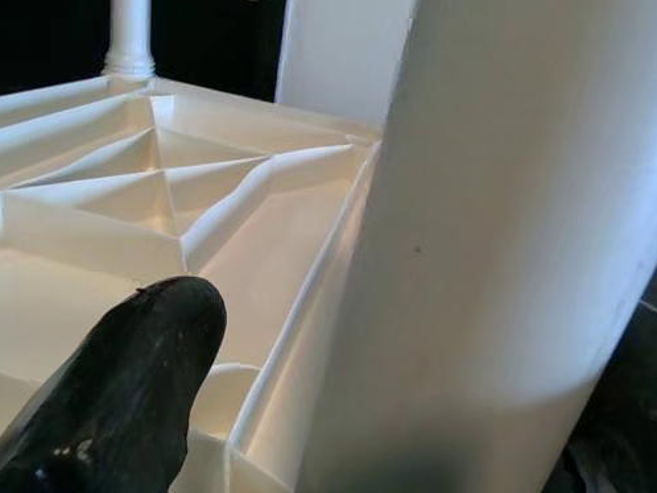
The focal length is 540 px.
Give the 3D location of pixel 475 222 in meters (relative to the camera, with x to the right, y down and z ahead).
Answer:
(0.017, -0.003, 0.061)

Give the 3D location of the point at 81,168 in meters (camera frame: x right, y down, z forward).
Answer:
(-0.168, -0.053, 0.360)

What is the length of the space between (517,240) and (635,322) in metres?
0.023

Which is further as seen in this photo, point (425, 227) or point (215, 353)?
point (215, 353)

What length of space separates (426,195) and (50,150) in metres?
0.404

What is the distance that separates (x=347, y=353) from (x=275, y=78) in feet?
2.156

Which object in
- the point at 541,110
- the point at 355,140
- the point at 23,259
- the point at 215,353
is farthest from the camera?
the point at 355,140

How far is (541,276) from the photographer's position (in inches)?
2.37

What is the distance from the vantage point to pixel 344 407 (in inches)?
2.98

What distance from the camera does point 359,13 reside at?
0.635 m

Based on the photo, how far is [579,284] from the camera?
0.061 meters

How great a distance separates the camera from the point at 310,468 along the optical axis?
0.274 feet

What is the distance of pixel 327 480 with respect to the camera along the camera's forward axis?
79 mm

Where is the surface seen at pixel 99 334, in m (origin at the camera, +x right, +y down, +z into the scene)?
(-0.031, 0.012, 0.072)

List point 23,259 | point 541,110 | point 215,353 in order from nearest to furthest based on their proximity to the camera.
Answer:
1. point 541,110
2. point 215,353
3. point 23,259

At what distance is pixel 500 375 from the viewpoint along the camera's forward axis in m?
0.064

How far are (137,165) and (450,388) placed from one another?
373 mm

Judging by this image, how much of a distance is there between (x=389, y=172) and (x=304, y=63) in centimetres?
64.3

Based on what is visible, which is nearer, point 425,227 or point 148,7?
point 425,227

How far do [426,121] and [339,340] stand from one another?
3.3 cm

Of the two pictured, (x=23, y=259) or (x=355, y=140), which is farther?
(x=355, y=140)

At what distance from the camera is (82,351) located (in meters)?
0.069

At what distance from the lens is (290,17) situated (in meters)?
0.655
